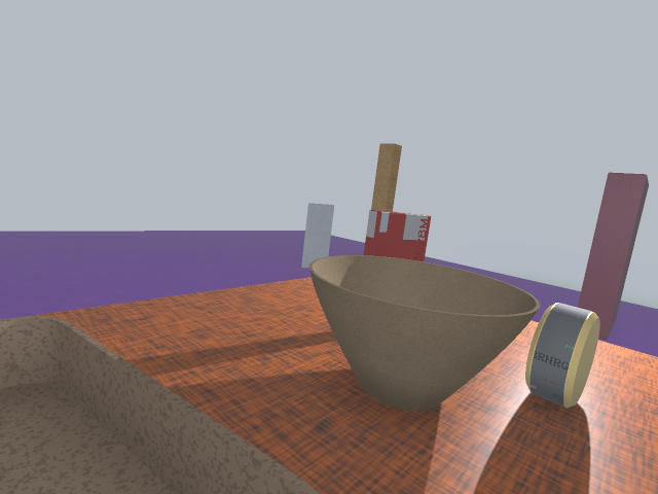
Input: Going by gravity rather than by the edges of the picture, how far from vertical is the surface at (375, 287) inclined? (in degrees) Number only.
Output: 28
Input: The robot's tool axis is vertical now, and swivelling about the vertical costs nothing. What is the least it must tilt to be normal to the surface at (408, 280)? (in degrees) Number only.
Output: 65
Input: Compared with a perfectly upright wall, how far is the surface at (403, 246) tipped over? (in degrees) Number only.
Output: 0
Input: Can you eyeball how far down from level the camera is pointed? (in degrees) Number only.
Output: 9
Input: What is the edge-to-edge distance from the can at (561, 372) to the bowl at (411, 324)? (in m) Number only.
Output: 0.03
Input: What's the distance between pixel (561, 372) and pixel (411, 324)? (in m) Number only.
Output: 0.16
